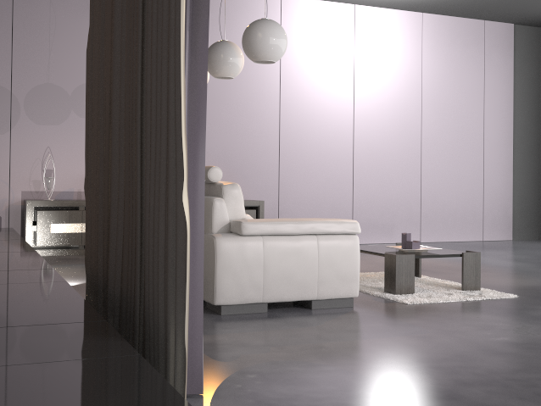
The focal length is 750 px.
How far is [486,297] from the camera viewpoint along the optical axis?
4.96 m

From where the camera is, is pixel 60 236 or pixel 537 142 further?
pixel 537 142

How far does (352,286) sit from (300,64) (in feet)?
16.2

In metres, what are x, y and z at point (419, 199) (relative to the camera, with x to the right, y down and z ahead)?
(1.93, -0.04, 9.69)

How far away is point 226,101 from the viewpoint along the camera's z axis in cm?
868

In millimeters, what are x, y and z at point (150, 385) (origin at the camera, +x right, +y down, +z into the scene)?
(-267, 405, 1704)

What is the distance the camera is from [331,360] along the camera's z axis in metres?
3.23

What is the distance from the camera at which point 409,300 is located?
4804mm

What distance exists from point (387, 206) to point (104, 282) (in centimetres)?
653

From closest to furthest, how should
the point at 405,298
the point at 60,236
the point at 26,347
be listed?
the point at 26,347
the point at 405,298
the point at 60,236

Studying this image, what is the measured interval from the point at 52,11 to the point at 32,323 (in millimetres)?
6199

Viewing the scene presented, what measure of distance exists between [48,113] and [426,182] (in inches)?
187

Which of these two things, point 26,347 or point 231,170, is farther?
point 231,170

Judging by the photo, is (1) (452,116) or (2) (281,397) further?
(1) (452,116)

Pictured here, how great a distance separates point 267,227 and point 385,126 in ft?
17.8

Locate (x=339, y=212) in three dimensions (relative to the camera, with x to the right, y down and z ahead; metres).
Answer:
(0.86, 0.11, 9.26)

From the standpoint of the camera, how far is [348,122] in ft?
30.4

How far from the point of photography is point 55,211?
7.60 meters

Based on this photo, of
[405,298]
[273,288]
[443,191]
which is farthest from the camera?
[443,191]

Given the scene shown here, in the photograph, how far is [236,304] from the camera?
432 cm

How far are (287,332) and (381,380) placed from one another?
0.97 m

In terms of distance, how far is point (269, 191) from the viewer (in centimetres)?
890

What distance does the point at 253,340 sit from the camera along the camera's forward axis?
363 centimetres
